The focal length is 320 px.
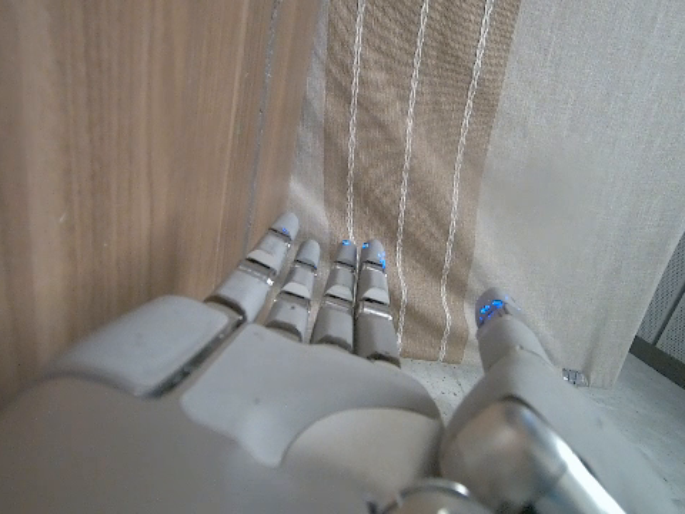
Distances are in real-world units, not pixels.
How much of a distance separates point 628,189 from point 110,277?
32.16 inches

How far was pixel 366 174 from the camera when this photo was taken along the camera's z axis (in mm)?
609

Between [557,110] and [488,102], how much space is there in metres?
0.128

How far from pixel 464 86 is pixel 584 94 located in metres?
0.218

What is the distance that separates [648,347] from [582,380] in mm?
802

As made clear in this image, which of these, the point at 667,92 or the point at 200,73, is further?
the point at 667,92

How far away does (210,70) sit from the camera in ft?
0.700

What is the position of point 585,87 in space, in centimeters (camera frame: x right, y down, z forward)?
(43.4, -27.8, 55.2)

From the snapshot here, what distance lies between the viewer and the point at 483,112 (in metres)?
0.571

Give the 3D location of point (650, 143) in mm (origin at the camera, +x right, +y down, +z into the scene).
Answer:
(580, -197, 574)

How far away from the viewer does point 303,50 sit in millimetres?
476

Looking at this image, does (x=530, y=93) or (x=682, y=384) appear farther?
(x=682, y=384)

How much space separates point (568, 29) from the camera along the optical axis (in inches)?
20.73

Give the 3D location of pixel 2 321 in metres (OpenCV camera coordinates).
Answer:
(-0.109, 0.019, 0.109)

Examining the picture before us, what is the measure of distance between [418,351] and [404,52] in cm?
55.3

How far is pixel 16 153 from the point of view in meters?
0.103

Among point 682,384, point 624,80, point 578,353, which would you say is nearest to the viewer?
point 624,80

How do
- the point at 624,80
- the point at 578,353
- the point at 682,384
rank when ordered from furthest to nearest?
1. the point at 682,384
2. the point at 578,353
3. the point at 624,80

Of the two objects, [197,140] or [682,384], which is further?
[682,384]

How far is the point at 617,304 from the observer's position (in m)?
0.674

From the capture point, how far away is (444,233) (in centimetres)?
63.5

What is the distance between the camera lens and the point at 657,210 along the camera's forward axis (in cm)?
60.8

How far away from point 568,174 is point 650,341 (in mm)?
1106
